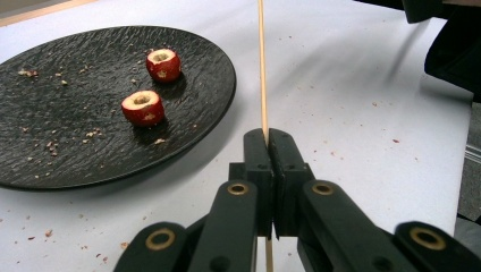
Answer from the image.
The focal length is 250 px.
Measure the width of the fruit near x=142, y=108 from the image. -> Approx. 1.1 inches
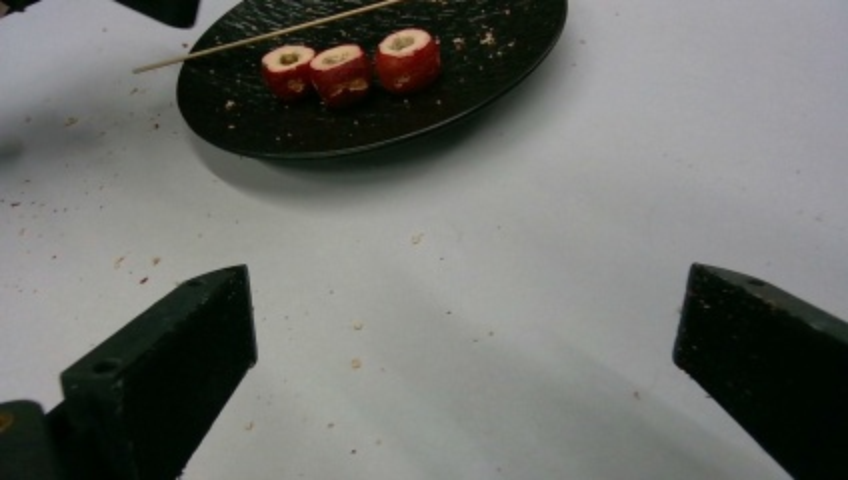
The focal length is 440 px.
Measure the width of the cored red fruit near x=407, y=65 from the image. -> Approx. 1.1 inches
